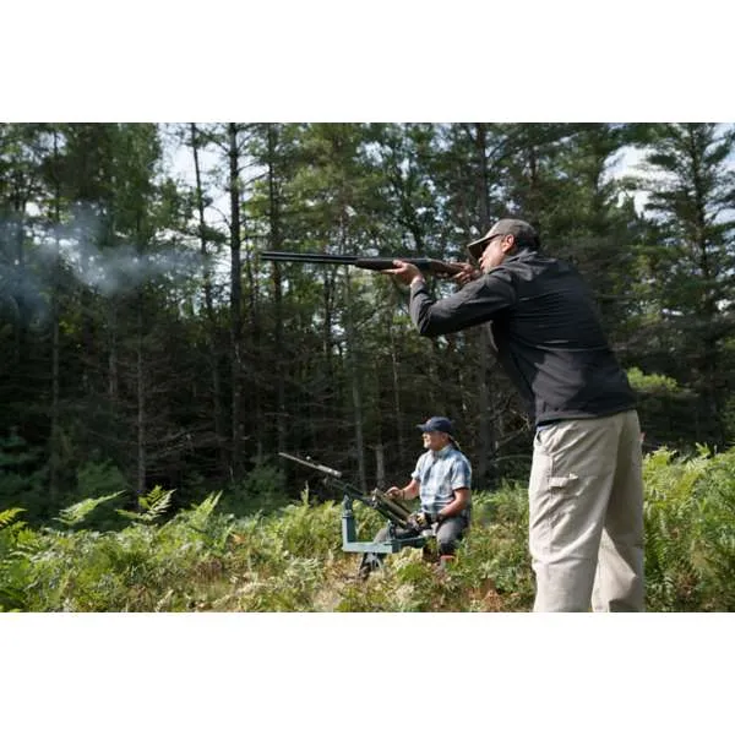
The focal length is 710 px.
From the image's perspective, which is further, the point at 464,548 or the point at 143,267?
the point at 143,267

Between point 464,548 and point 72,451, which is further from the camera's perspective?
point 72,451

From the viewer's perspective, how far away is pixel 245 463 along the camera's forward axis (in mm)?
6953

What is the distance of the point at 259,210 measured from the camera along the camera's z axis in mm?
7262

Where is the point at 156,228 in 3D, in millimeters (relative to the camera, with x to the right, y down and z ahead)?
(-2271, -1494, 7641)

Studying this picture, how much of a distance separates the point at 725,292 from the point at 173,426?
554 centimetres

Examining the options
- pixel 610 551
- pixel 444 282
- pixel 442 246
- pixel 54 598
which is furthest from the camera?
pixel 442 246

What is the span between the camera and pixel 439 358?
7500mm

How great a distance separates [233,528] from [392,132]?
551cm

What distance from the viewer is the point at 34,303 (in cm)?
756

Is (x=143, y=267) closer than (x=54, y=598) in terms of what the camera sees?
No

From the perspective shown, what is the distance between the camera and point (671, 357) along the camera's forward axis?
711 centimetres

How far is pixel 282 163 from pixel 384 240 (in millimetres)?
1353

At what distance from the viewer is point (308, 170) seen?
7344mm

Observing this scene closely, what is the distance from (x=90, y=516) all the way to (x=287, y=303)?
2744 millimetres

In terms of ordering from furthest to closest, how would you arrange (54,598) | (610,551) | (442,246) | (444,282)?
(442,246) > (444,282) > (54,598) > (610,551)

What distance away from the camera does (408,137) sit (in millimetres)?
8227

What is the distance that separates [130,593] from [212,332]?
4.36 meters

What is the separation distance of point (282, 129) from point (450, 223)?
2.18 metres

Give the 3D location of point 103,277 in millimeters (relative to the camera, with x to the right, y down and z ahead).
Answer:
(-2845, -970, 7664)

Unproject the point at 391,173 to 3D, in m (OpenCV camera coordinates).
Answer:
(0.27, -2.23, 8.16)

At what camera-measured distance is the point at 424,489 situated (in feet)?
11.6

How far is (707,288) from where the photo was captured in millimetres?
7078
